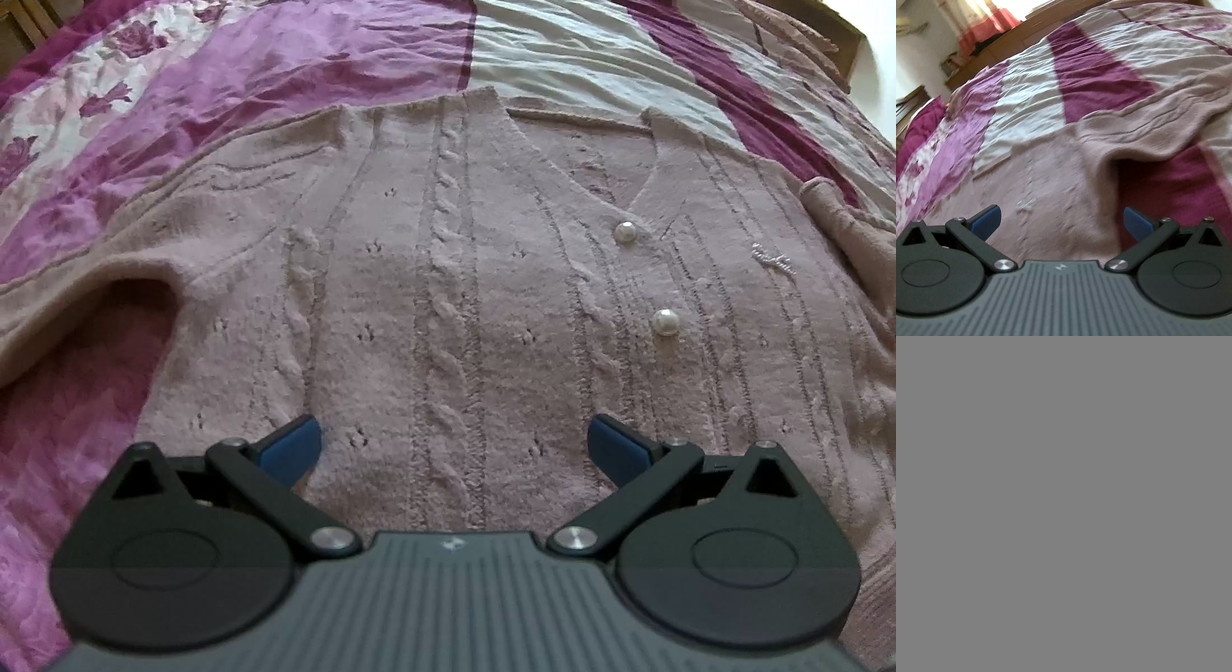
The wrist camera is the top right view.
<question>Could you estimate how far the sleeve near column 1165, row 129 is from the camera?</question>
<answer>223 mm</answer>
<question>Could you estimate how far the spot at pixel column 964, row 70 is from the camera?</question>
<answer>2072 mm</answer>
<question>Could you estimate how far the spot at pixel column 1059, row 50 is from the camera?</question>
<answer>747 mm</answer>
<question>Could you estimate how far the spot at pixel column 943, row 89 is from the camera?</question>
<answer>2057 mm</answer>
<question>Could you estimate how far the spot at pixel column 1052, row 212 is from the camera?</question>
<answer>234 mm</answer>
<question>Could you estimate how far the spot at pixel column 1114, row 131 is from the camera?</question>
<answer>269 mm</answer>
